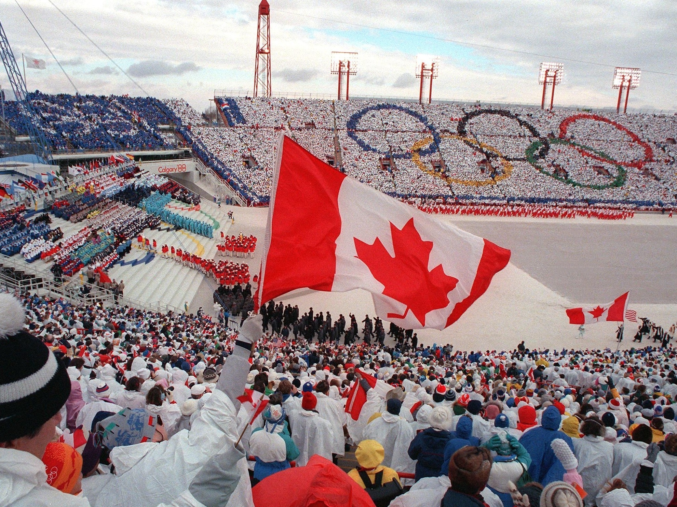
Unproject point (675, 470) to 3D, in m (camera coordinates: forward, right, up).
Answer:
(3.61, 2.42, -1.56)

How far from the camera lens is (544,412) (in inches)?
141

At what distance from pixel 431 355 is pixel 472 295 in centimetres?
579

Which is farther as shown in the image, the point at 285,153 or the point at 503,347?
the point at 503,347

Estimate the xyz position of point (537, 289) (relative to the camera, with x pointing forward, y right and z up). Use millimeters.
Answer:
(18641, 7384, -1349)

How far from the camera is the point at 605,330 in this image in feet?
51.3

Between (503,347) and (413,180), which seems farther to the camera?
(413,180)

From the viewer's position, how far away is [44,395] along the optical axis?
1.51 meters

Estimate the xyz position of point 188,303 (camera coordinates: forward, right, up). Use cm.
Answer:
(1603, -478, -161)

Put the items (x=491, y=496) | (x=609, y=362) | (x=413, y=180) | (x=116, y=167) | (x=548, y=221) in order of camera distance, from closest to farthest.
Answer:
(x=491, y=496) < (x=609, y=362) < (x=116, y=167) < (x=548, y=221) < (x=413, y=180)

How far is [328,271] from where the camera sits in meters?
5.33

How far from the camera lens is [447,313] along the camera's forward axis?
18.6ft

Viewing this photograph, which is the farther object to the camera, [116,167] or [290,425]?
[116,167]

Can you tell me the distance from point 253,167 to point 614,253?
82.5 ft

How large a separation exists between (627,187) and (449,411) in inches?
1803

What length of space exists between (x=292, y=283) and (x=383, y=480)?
2.25m

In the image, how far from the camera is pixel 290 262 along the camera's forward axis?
5039 mm

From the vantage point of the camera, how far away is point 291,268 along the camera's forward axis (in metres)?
5.04

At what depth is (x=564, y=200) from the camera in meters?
39.5

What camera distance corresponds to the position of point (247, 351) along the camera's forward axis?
233cm

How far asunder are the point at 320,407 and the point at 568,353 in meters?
9.29

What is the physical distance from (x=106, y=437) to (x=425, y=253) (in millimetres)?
3688

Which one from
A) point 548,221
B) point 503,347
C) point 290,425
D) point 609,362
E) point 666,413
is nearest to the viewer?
point 290,425
